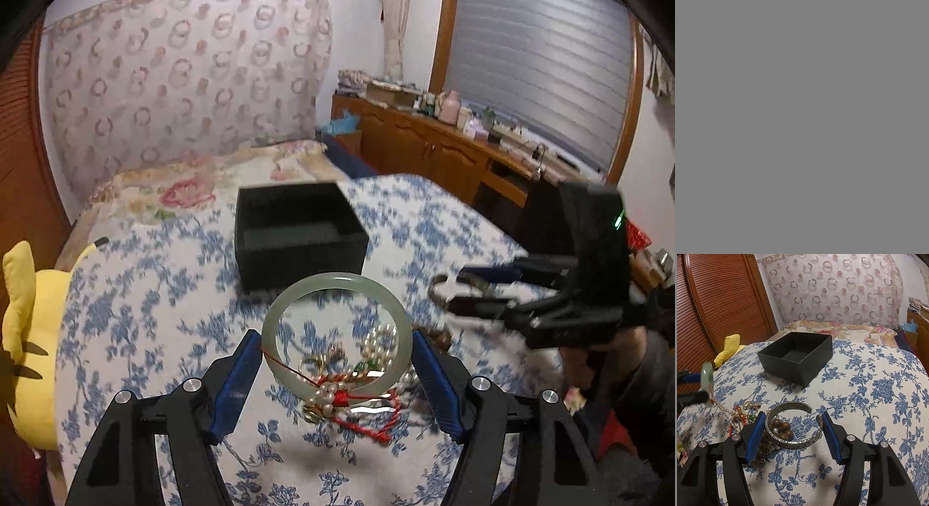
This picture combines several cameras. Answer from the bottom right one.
In this image, the depth of pixel (x=824, y=327) is roughly 1239 mm.
The distance from the camera to the open black box at (x=794, y=372) comes out to 213 mm.
The camera sees the blue-flowered cloth at (x=881, y=399) at a depth of 174 mm.
